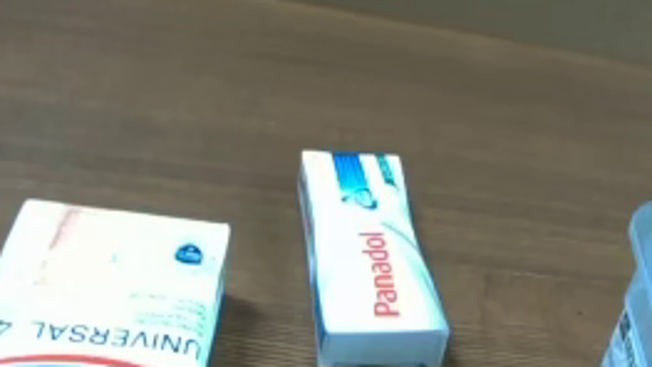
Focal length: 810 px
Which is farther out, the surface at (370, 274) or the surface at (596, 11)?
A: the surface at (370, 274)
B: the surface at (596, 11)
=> B
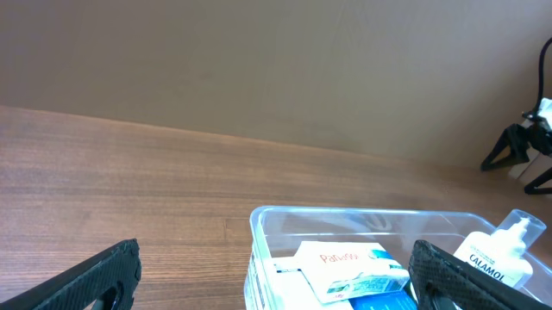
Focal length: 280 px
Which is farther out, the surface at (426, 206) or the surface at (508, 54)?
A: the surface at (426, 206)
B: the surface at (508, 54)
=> B
